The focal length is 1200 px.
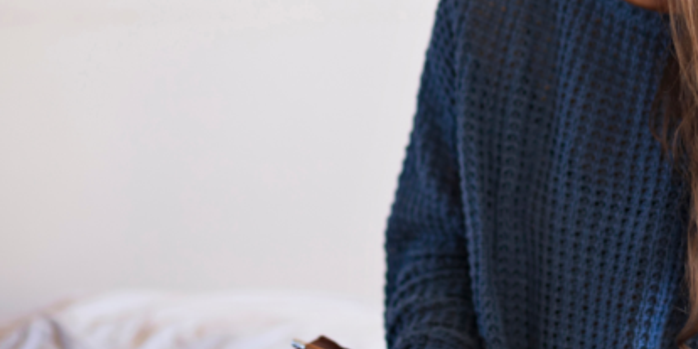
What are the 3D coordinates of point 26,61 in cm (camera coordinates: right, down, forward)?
(-56, -20, 215)

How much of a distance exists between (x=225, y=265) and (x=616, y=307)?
4.08 feet

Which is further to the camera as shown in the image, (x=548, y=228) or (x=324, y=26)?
(x=324, y=26)

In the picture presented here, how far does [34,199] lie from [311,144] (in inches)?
19.3

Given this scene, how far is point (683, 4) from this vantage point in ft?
2.98

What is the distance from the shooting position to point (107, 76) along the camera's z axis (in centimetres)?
216

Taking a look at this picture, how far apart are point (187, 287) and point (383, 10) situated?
0.61m

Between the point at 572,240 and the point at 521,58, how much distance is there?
177 millimetres

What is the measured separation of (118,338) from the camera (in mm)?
1863

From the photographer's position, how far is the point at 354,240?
219 cm

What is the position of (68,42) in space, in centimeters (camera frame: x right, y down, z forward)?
(-49, -23, 215)

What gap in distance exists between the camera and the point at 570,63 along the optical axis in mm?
1074

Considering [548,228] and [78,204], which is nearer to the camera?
[548,228]

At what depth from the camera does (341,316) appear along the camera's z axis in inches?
76.3

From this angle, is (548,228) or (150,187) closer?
(548,228)

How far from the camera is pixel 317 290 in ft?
7.26

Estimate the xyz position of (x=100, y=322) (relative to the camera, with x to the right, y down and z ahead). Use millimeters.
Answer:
(-373, 223, 1886)

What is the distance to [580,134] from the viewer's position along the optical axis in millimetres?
1059

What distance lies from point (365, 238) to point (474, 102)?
1088mm

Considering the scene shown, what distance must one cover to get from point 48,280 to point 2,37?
17.0 inches

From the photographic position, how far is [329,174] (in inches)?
86.2
